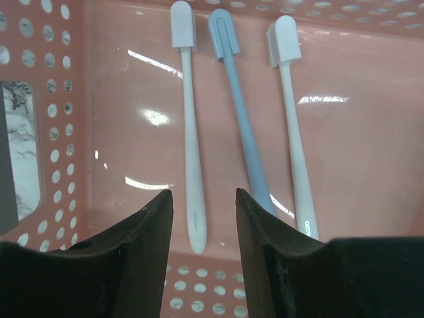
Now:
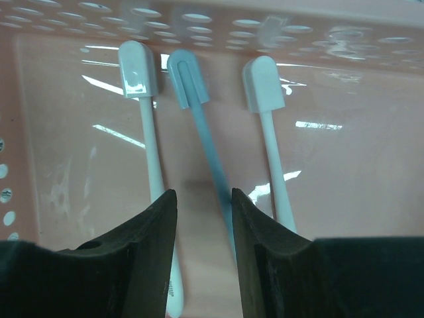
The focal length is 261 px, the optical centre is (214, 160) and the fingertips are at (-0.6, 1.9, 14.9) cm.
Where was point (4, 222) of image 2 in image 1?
[67, 172]
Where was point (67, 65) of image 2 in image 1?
[124, 25]
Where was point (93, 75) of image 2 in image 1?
[145, 33]
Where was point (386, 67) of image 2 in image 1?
[386, 31]
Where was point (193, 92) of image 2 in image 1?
[228, 44]
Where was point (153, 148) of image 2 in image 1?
[190, 97]
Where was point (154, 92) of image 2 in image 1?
[194, 45]
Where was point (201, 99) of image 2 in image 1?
[234, 50]
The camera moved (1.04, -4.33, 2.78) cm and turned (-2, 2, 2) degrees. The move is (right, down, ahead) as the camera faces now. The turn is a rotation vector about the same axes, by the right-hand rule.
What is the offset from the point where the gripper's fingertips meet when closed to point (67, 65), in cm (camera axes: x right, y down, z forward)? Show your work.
Same point in image 1: (124, 25)
Lens distortion: small
With the camera's turn undone = (124, 25) rotated by (2, -2, -2) degrees = (107, 15)
Disparity in y = 15 − 65 = -50 px
Pixels from centre = 15 − 160 = -145 px
Depth = (focal length × move down − pixels from centre × move ahead) ÷ disparity = (261 × (-4.33) − (-145) × 2.78) ÷ (-50) = (-1130.13 − (-403.1)) ÷ (-50) = -727.03 ÷ (-50) = 14.5 cm
Right of the camera ≈ -8.3 cm
Down from the camera ≈ -5.4 cm
From the fingertips = (right, down, depth) − fingertips = (-8.3, -5.4, 14.5) − (-0.6, 1.9, 14.9) = (-7.7, -7.3, -0.4) cm
Is that point where the fingertips would close? no
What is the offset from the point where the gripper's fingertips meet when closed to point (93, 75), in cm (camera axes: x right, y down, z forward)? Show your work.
Same point in image 1: (145, 33)
Lens distortion: small
With the camera's turn undone = (145, 33) rotated by (2, -2, -2) degrees = (129, 23)
Disparity in y = 23 − 75 = -52 px
Pixels from centre = 23 − 160 = -137 px
Depth = (focal length × move down − pixels from centre × move ahead) ÷ disparity = (261 × (-4.33) − (-137) × 2.78) ÷ (-52) = (-1130.13 − (-380.86)) ÷ (-52) = -749.27 ÷ (-52) = 14.4 cm
Right of the camera ≈ -6.8 cm
Down from the camera ≈ -4.8 cm
From the fingertips = (right, down, depth) − fingertips = (-6.8, -4.8, 14.4) − (-0.6, 1.9, 14.9) = (-6.2, -6.7, -0.5) cm
Is that point where the fingertips would close? no
